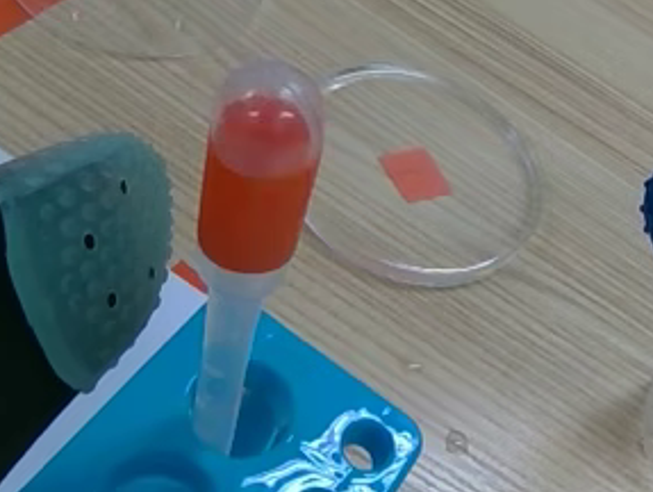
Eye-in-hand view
1. Nearer to camera: point [535, 340], or the dropper at [255, 190]?
the dropper at [255, 190]
2. Tell me the distance from the camera to point [467, 465].
about 252 millimeters
3. Let me know the depth of point [324, 415].
about 173 millimeters
4. distance camera point [497, 119]
about 332 millimeters
